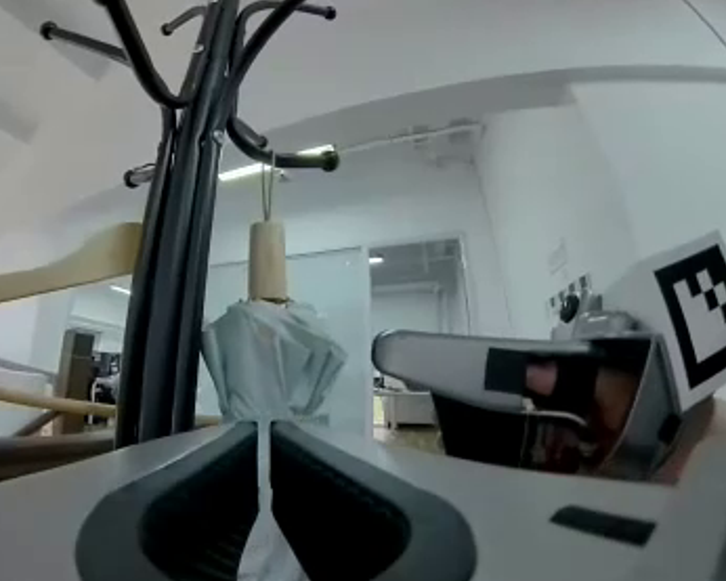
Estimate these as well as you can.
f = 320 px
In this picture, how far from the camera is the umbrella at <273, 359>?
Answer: Depth: 0.18 m.
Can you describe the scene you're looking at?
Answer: I'm in a bright, white-walled indoor space, close to a black stand with hooks. A pale folded umbrella hangs by a cord from one of the hooks, just in front of my gripper. A black-and-white marker is on the right, and there are glass panels and a doorway in the background.
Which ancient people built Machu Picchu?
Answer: The Inca.
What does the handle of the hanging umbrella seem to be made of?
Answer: Light-coloured wood.
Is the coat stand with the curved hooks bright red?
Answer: No, it's black.
